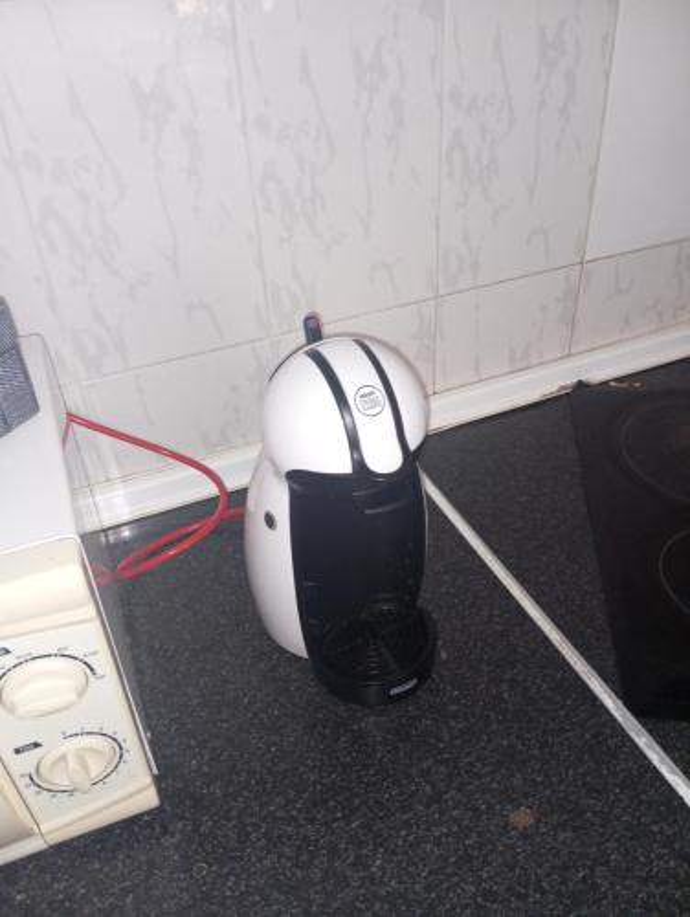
Can you estimate how far the white kitchen appliance at column 344, row 516 is from the surface at column 250, row 32?
Answer:
0.393m
Can you estimate how far the surface at column 254, row 200 is from the black plastic base at column 378, row 655?
Answer:
0.399m
Can you estimate how far the surface at column 434, row 24 is from the surface at column 336, row 90?
Answer:
0.101m
Could you check if the black plastic base at column 378, row 655 is closer to the camera than 1m? (Y/N)
Answer:
Y
For this image, determine the depth of the white kitchen appliance at column 344, row 516.
Answer:
0.713m
how far away is the surface at column 336, row 90 from the camera in this shot
Answer:
0.843m
The surface at column 250, row 32 closer than 1m to the lens? (Y/N)
Answer:
Y
